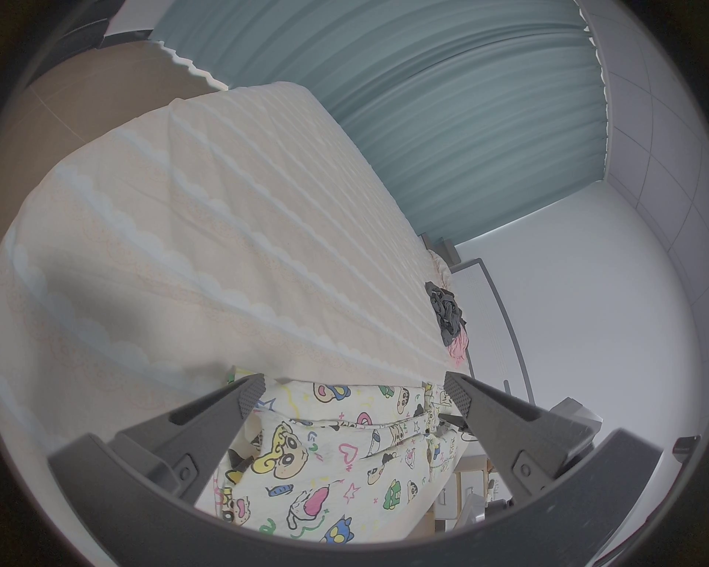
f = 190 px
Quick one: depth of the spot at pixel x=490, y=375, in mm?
The spot at pixel x=490, y=375 sits about 1253mm away.
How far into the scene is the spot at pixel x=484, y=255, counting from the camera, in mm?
Roughly 1759mm from the viewpoint.
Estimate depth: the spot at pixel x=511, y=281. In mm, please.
1471mm from the camera.
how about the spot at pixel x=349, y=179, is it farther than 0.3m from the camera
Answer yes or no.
Yes.
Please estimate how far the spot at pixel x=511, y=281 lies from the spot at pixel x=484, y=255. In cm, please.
Around 40.8cm, point to point.
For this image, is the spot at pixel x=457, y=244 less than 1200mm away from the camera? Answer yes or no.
No.
